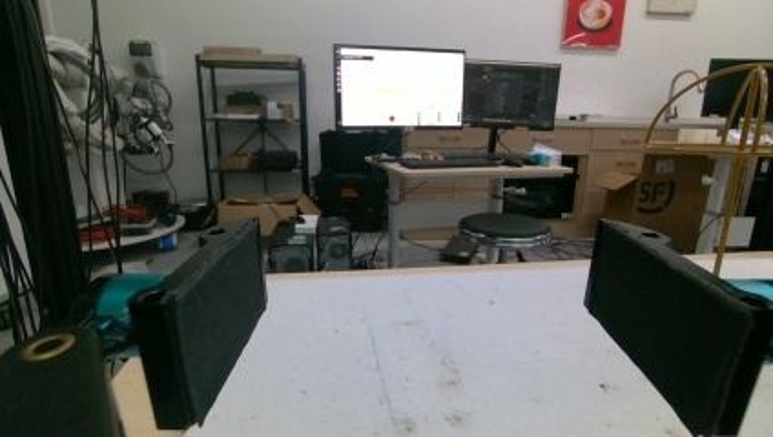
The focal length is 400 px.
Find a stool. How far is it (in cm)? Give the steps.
Location: (505, 232)
Edges: (463, 238), (551, 238)
Apparent span = 551 − 463 = 88 px
Actual span ≈ 28.2 cm
Distance = focal length × actual span / apparent span = 400 × 28.2 / 88 = 128.2 cm
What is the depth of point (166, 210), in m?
2.80
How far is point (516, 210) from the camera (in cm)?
288.3
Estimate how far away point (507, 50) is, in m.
3.11
